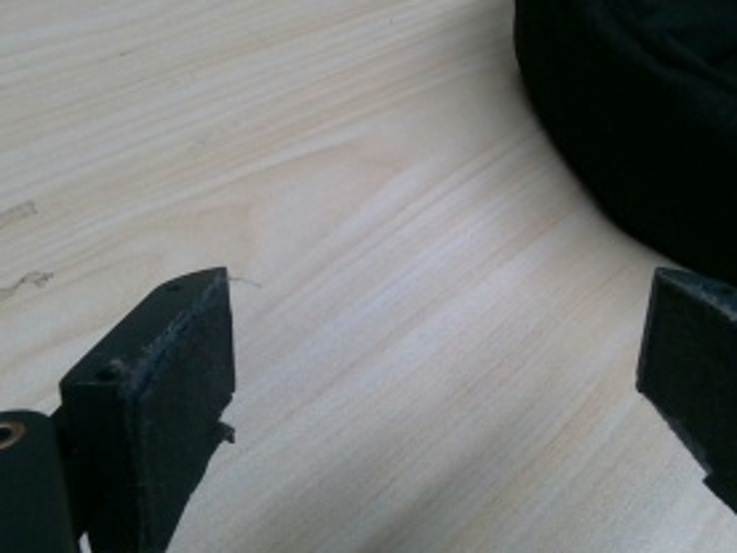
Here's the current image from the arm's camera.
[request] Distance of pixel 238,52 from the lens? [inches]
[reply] Pixel 238,52 sits about 9.1 in away.
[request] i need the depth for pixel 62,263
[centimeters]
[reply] 16.8 cm, roughly.
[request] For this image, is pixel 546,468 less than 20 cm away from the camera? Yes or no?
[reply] Yes.
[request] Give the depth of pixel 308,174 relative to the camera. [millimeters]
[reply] Estimated at 196 mm.
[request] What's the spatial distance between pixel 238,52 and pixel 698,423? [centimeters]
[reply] Roughly 21.1 cm in a straight line.
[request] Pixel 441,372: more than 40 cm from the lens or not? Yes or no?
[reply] No.
